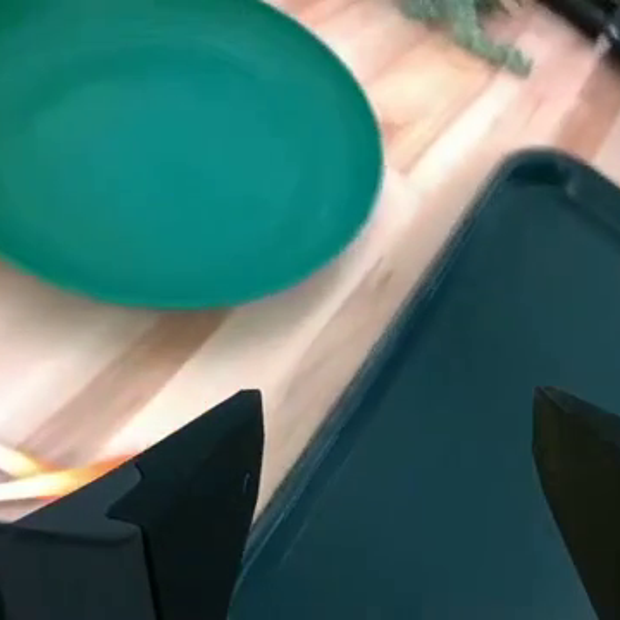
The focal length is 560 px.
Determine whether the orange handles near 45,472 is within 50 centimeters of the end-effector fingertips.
Yes
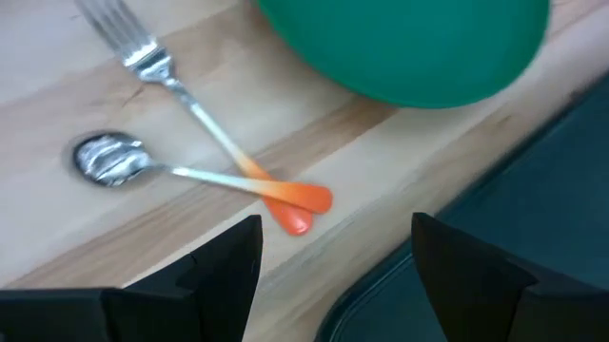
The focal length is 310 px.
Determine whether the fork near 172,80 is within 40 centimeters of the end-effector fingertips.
Yes
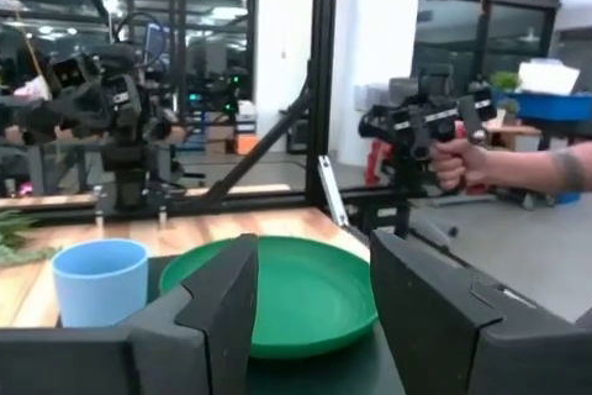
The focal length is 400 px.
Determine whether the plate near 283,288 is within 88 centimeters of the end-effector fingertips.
Yes
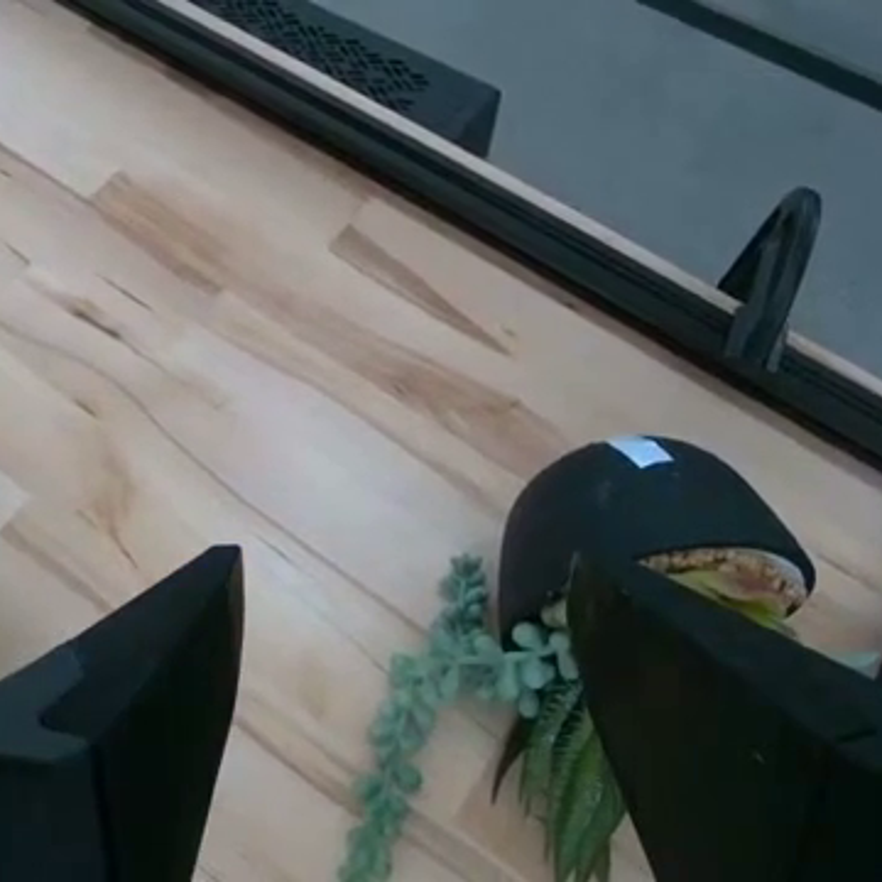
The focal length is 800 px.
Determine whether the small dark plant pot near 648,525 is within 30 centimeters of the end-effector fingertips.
Yes
